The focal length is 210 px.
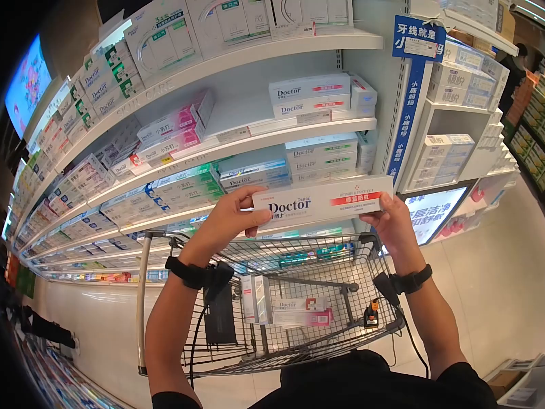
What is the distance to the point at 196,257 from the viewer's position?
11.34 inches

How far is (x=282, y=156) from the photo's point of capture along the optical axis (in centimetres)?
65.8

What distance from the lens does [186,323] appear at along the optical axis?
27.9cm

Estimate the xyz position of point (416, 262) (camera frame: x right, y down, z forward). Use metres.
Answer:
(0.239, 0.097, 0.281)

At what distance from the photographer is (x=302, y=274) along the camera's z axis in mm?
929

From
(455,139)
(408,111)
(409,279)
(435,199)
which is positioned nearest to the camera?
(409,279)

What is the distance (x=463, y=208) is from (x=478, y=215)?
347 millimetres

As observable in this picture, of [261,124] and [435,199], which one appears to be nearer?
[261,124]

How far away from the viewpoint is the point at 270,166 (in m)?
0.674

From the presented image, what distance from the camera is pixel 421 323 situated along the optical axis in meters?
0.263

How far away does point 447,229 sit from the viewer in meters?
1.085

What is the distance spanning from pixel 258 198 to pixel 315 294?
0.707 m

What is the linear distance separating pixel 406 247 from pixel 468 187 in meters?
0.800

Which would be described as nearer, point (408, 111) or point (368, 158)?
point (408, 111)

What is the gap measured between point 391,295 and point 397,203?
0.173 meters

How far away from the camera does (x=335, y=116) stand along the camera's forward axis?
0.526 meters

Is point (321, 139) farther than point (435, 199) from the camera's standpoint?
No

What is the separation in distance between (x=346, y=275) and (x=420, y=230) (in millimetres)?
555

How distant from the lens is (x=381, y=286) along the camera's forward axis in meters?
0.321

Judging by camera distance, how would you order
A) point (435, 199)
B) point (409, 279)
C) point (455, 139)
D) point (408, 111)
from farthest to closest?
point (435, 199) > point (455, 139) > point (408, 111) > point (409, 279)

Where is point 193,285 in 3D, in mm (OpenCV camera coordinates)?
(-124, 121, 287)

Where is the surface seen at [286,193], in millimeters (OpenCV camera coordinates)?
(21, -16, 315)

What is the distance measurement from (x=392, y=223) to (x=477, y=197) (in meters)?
1.192
